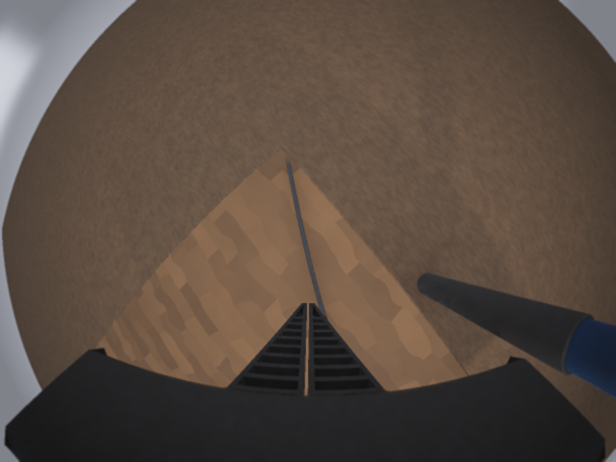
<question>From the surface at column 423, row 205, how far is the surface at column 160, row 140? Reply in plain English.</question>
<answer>That's roughly 56.3 inches.</answer>
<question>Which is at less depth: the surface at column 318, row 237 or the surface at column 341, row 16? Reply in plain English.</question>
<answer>The closer one is the surface at column 318, row 237.</answer>
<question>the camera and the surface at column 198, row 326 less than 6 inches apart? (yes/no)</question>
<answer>no</answer>
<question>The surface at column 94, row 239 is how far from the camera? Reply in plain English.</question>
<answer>48.0 inches from the camera.</answer>
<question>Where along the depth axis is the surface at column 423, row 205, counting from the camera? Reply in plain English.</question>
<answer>Somewhere near 36.4 inches.</answer>
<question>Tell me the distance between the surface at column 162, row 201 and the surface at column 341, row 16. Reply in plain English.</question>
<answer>Roughly 59.4 inches.</answer>
